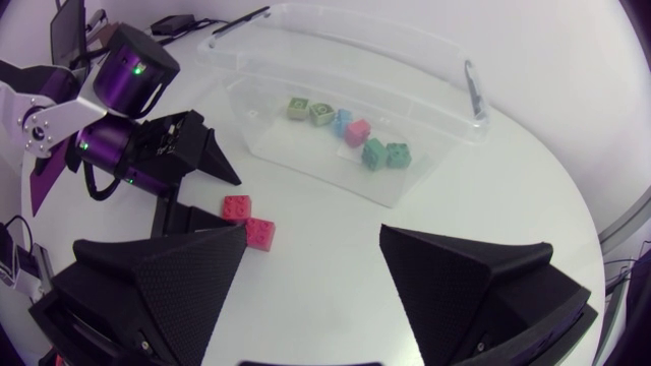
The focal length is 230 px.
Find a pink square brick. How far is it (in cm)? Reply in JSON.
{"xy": [260, 229], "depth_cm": 24.9}
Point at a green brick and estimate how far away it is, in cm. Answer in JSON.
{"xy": [373, 154], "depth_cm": 21.8}
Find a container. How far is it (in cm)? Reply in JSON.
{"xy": [347, 60], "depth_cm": 31.0}
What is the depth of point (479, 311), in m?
0.039
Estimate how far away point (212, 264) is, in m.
0.072
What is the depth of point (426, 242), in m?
0.068
